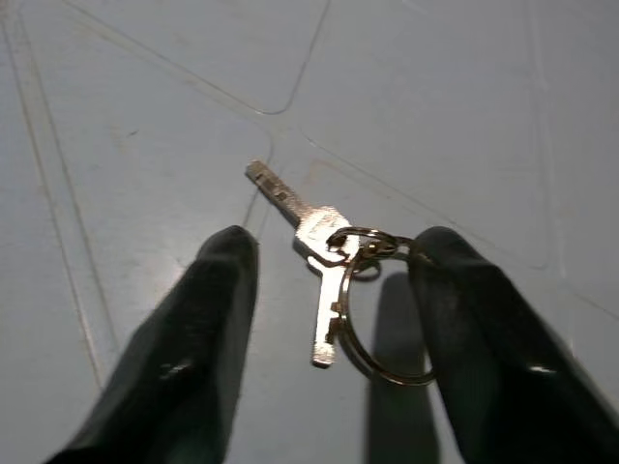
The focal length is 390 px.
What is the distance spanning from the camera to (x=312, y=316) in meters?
0.105

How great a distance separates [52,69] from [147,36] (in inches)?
1.25

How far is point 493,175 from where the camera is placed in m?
0.148

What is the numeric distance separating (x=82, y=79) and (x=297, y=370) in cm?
10.3

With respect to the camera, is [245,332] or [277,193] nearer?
[245,332]

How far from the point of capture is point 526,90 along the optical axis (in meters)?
0.185

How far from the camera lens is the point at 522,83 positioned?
0.612ft

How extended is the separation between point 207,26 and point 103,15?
3.4 cm

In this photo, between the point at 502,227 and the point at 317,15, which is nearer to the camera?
the point at 502,227

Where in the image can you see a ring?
(345, 298)

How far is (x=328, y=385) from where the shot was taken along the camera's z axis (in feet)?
0.317

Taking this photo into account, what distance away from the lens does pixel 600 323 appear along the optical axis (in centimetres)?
13.1

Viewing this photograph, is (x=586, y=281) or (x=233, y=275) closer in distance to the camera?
(x=233, y=275)

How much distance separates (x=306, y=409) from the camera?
9.3cm

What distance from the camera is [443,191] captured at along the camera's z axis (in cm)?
13.6

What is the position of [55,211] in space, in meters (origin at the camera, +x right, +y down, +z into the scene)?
(-0.063, -0.004, 0.095)

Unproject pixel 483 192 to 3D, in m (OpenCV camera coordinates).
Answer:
(0.064, -0.012, 0.142)

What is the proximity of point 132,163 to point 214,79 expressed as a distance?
0.139ft
